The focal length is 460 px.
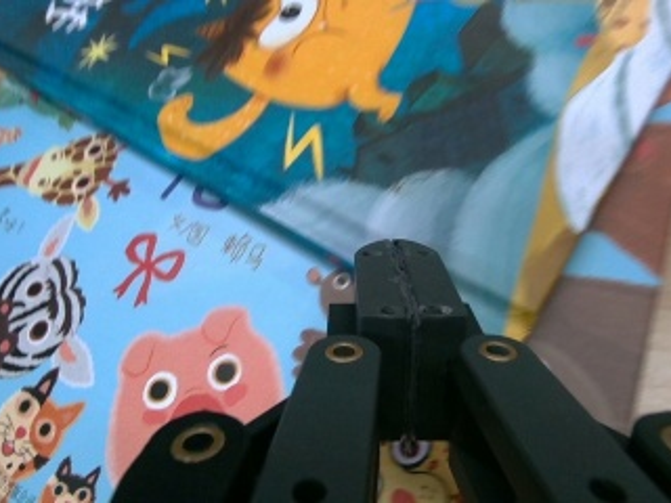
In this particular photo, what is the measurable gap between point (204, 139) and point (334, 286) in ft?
0.22

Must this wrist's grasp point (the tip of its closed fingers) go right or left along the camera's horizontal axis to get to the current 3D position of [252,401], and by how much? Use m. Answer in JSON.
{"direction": "left", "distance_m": 0.034}

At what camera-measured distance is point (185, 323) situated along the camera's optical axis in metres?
0.13

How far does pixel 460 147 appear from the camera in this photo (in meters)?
0.13

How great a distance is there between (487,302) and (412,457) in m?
0.04

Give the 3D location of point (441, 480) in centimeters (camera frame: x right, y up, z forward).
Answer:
(1.9, -4.1, 7.9)

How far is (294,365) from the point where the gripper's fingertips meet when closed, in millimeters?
32

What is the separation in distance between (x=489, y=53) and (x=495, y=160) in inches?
1.64

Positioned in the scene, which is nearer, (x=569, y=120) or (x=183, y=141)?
(x=569, y=120)

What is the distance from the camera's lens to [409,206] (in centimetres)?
11.8

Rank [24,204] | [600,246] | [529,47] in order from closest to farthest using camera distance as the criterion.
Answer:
[600,246] < [529,47] < [24,204]

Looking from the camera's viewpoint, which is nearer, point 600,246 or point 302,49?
point 600,246

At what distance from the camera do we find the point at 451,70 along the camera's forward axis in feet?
0.46

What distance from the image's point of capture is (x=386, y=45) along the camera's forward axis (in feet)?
0.49

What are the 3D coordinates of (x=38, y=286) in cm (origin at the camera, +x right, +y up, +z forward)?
(-9.4, -1.1, 14.7)

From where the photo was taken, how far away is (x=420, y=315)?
7.2 centimetres

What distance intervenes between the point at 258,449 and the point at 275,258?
0.07 meters

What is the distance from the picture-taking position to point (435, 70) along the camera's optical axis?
142 mm

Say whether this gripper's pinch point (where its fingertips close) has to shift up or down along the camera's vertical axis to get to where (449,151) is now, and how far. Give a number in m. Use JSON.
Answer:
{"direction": "up", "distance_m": 0.035}

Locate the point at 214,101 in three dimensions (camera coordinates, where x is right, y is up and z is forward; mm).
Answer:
(-41, 51, 156)

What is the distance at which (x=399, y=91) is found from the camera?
141 millimetres

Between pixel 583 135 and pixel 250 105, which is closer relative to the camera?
pixel 583 135

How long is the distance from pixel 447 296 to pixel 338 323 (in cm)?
2.1

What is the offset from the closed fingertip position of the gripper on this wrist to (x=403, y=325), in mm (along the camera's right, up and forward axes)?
(-3, -6, -38)

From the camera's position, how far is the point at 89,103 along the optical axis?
0.571 feet

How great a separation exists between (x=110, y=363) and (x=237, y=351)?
38 mm

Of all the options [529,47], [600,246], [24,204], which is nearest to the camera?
[600,246]
